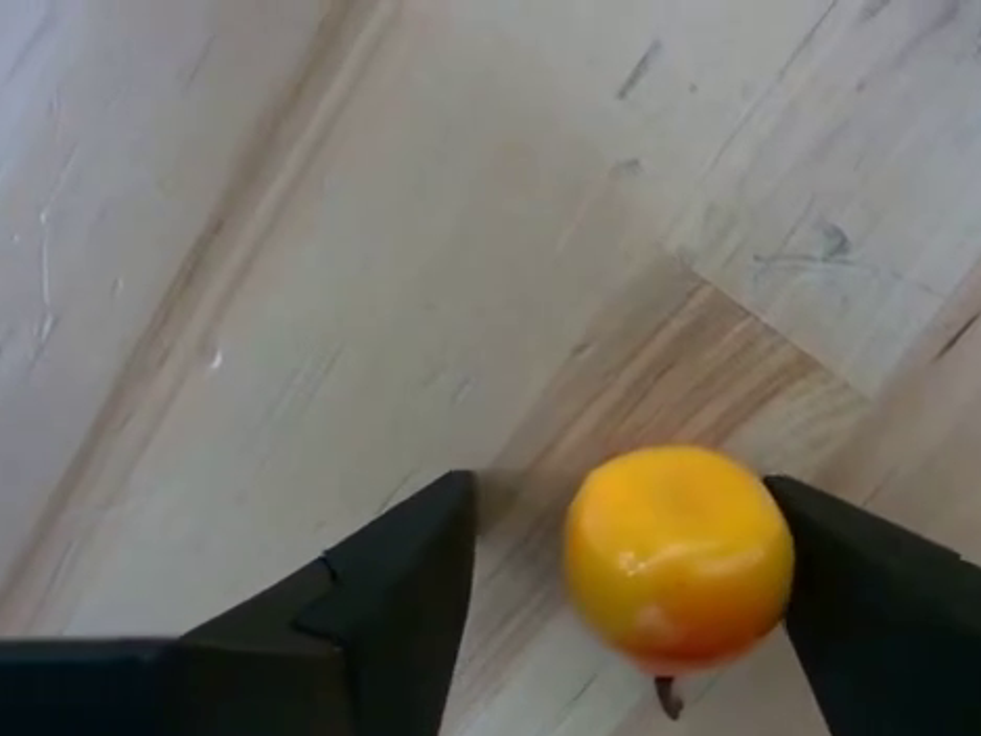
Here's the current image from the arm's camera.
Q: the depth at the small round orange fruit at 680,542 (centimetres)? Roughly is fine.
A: The depth is 8 cm.
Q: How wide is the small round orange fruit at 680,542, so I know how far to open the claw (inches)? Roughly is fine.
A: 1 in
